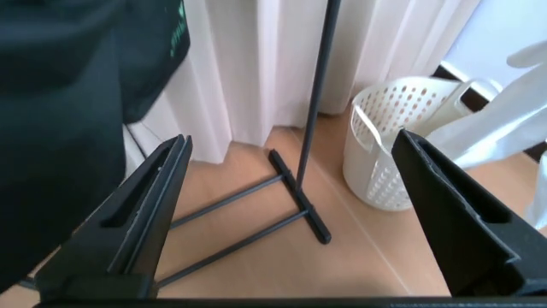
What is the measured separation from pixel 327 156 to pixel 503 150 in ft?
1.988

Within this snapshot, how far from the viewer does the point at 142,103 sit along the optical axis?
46.5 cm

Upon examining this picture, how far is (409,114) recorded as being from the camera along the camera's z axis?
3.433ft

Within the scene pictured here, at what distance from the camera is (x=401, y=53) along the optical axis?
3.771 feet

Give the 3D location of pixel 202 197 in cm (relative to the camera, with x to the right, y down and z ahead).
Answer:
(-25.3, 15.7, 102.2)

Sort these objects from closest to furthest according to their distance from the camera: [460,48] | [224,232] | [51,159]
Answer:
[51,159]
[224,232]
[460,48]

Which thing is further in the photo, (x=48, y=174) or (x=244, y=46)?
(x=244, y=46)

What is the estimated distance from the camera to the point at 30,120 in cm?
25.8

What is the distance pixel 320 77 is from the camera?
593 millimetres

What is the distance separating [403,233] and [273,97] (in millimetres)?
669

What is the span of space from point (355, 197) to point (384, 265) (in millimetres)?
251

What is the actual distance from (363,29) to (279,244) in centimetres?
76.4

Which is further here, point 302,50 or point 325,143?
point 325,143

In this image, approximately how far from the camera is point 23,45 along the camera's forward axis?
237 millimetres

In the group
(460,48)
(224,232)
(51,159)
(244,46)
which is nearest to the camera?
(51,159)

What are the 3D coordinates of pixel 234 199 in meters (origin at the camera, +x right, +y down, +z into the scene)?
(-0.135, 0.164, 1.012)

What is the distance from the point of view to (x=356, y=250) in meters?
0.930

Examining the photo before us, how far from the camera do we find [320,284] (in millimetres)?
867

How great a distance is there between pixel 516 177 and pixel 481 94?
389 mm

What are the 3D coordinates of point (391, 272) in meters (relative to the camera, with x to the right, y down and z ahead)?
(0.384, 0.381, 0.893)

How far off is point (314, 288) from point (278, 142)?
57.7cm

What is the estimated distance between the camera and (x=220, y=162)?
1044 mm

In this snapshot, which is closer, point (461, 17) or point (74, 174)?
point (74, 174)
